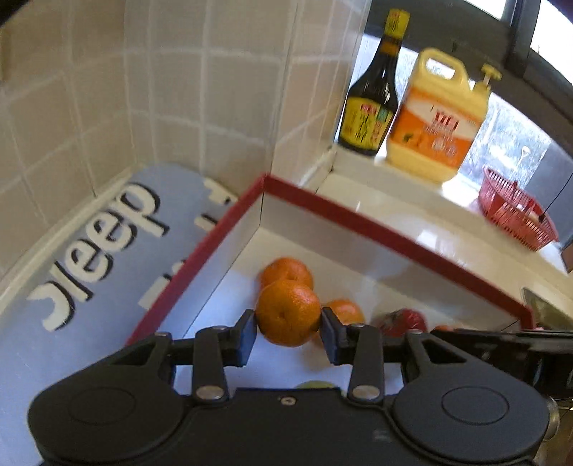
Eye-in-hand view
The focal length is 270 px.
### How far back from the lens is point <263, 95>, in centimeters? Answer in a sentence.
The estimated depth of point <263, 95> from the camera is 18.9 centimeters.

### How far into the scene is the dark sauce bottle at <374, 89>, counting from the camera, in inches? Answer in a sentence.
Seen from the camera, the dark sauce bottle at <374, 89> lies at a depth of 14.0 inches.

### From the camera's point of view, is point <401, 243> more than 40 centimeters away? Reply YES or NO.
NO

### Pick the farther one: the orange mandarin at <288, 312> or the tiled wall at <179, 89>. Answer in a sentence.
Measured from the camera, the farther of the orange mandarin at <288, 312> and the tiled wall at <179, 89> is the tiled wall.

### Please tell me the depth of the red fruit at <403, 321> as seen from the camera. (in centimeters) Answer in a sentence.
The red fruit at <403, 321> sits 18.8 centimeters from the camera.

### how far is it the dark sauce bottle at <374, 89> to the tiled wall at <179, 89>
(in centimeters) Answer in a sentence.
The distance from the dark sauce bottle at <374, 89> to the tiled wall at <179, 89> is 30.3 centimeters.

